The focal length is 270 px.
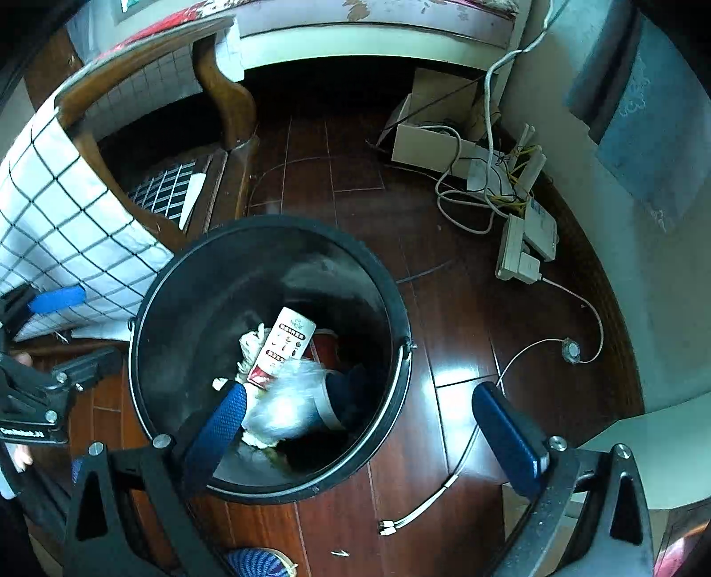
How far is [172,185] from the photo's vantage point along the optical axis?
0.490 m

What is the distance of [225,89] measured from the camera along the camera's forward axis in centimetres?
39.0

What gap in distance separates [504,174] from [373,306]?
1.936 feet

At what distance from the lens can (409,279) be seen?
0.490m

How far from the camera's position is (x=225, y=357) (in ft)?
1.135

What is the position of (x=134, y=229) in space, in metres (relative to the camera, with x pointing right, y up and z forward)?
(-0.179, 0.061, 0.158)

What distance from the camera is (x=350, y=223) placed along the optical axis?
1.784ft

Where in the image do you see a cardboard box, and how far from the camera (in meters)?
(431, 132), 0.525 meters

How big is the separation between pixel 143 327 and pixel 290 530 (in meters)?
0.359

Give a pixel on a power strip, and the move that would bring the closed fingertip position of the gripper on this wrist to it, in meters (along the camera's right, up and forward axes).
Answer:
(525, 248), offset (0.333, 0.152, 0.336)

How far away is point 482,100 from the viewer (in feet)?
1.827

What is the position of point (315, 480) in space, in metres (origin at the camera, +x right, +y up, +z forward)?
(-0.026, -0.108, 0.143)

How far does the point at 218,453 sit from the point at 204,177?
0.616 metres

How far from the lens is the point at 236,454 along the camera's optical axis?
22.5 centimetres

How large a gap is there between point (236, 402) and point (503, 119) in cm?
97.2

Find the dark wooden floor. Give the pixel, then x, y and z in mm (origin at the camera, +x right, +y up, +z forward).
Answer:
[467, 310], at (196, -9, 463)

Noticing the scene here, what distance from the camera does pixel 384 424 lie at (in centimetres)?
16.2

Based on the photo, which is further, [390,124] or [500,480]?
[390,124]

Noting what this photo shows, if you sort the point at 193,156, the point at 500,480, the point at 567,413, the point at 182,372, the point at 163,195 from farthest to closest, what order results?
the point at 193,156 > the point at 163,195 > the point at 567,413 > the point at 500,480 > the point at 182,372

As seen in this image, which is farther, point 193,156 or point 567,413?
point 193,156
